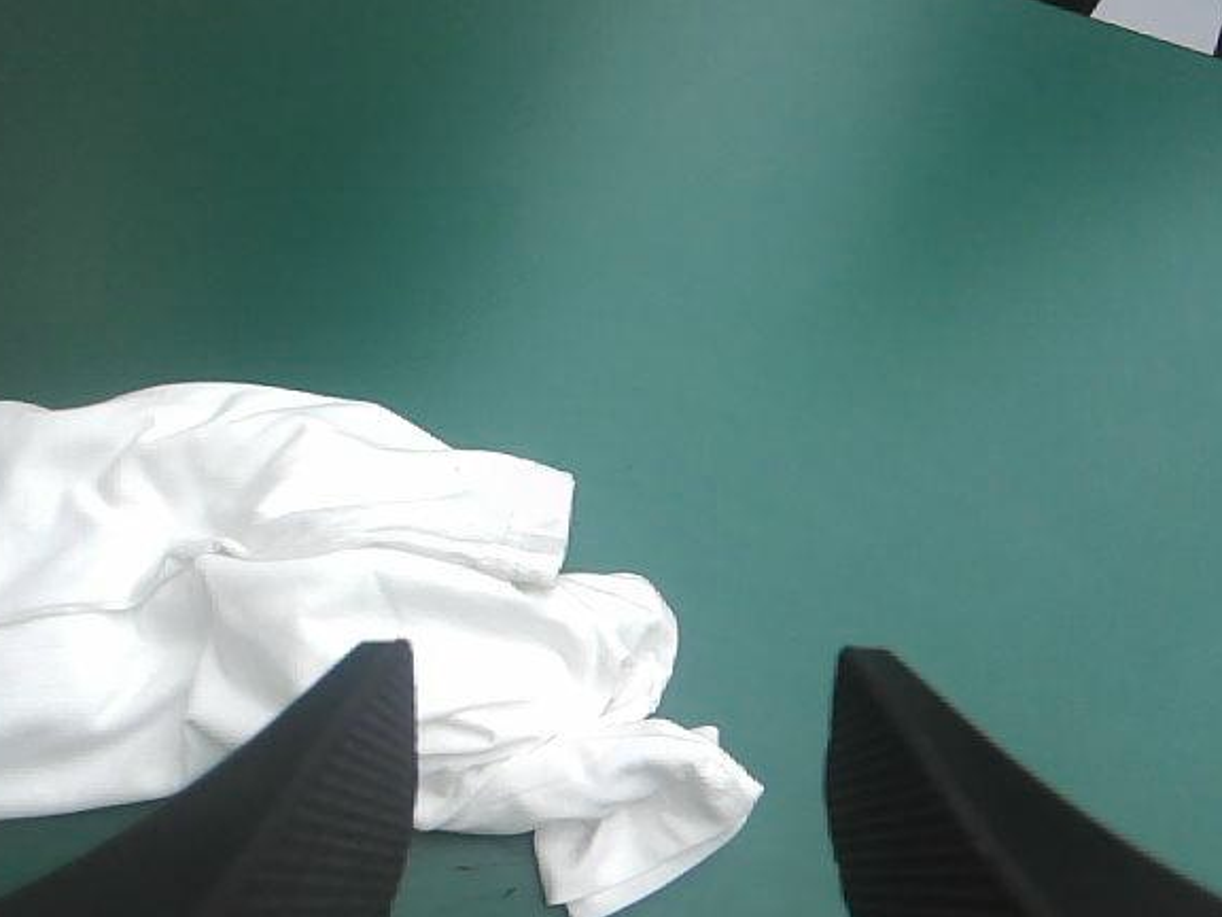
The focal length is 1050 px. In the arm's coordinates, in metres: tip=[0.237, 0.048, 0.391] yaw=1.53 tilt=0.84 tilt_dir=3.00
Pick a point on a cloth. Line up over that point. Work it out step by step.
Cloth: pixel (164, 555)
Where the gripper would land: (508, 898)
Error right in the picture ≈ -0.147 m
Error up in the picture ≈ 0.124 m
Picture right, in the arm's axes = (cos(yaw), sin(yaw)) = (cos(1.53), sin(1.53)) = (0.041, 0.999)
Picture up, in the arm's axes = (-sin(yaw), cos(yaw)) = (-0.999, 0.041)
Move = error right * picture right + error up * picture up = -0.147 * (0.041, 0.999) + 0.124 * (-0.999, 0.041) = (-0.130, -0.142) m
Goal = tip + move = (0.237, 0.048) + (-0.130, -0.142) = (0.107, -0.094) m
Length of the move = sqrt((-0.130)^2 + (-0.142)^2) = 0.193 m
Lined up to begin with (within 0.02 m)? 0.193 >= 0.02, so no
